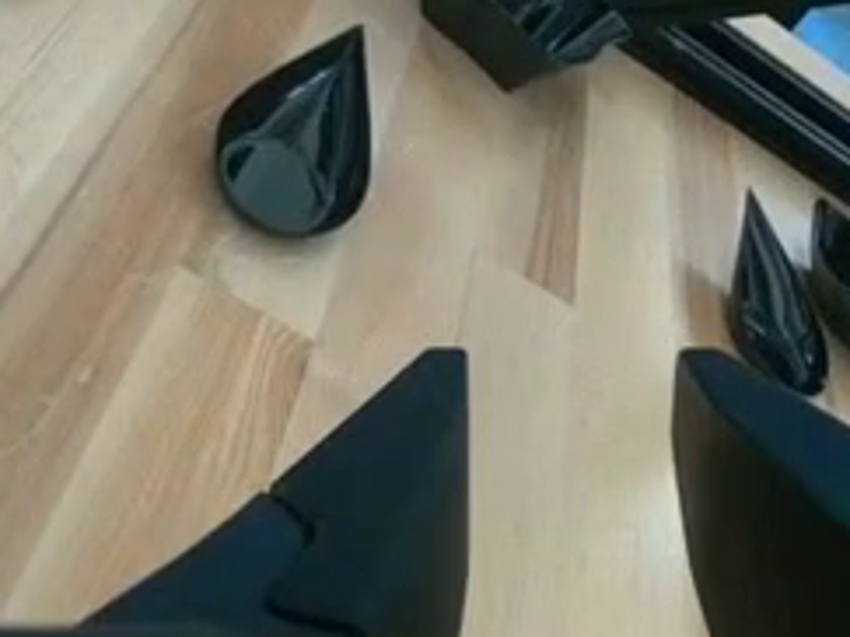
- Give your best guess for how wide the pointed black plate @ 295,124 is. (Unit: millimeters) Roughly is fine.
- roughly 49 millimeters
